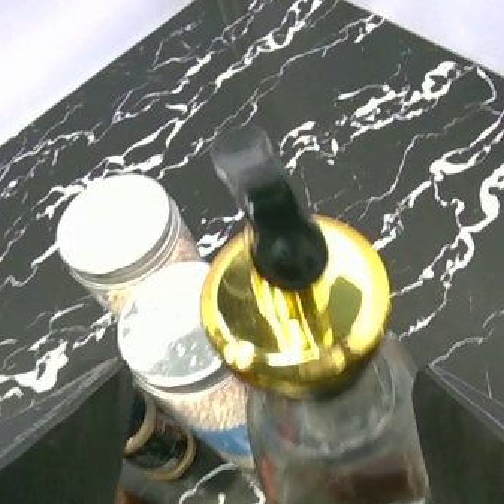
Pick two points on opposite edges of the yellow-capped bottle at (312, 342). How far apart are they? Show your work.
Actual span ≈ 2.9 cm
Opposite edges: (233, 369), (386, 318)
Apparent span = √((386 − 233)² + (369 − 318)²) = 161 px
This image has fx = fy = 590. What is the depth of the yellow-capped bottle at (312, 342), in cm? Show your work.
Distance from the camera = focal length × actual span / apparent span = 590 × 2.9 / 161 = 10.6 cm
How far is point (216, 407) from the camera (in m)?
0.254
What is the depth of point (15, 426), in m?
0.101
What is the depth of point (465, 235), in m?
0.403
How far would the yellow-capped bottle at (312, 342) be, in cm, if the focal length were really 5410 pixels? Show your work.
Distance from the camera = focal length × actual span / apparent span = 5410 × 2.9 / 161 = 97.4 cm
